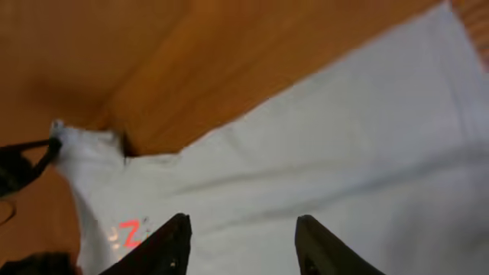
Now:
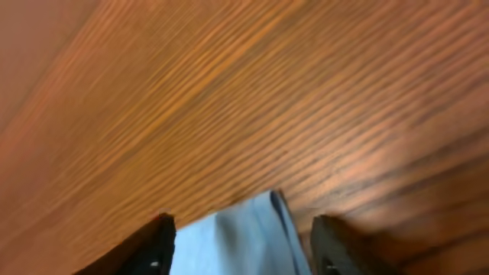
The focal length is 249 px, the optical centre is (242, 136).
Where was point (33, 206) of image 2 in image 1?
[216, 63]
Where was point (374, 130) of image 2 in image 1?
out of view
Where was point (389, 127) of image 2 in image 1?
out of view
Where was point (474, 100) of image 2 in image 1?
out of view
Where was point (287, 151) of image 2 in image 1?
out of view
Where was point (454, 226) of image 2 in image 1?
out of view
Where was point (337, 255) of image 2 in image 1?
on the gripper
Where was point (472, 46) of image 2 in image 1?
out of view
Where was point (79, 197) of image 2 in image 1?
[265, 46]
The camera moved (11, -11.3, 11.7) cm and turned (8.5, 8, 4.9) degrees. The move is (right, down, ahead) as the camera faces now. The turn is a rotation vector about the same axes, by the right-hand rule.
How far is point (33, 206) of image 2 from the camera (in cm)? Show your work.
Match in image 1: (216, 63)
Lens distortion: small
Corrected for the turn = (216, 63) rotated by (-8.5, -8, -4.9) degrees = (177, 104)
Parallax in x = 177 − 33 = 144 px
Pixels from centre = 177 − 242 = -65 px
Depth = (focal length × move right − pixels from centre × move ahead) ÷ parallax = (249 × 11 − (-65) × 11.7) ÷ 144 = (2739 − (-760.5)) ÷ 144 = 3499.5 ÷ 144 = 24.3 cm
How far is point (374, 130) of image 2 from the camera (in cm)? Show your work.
Match in image 1: out of view, so can't triangulate
Depth ≈ 9.9 cm
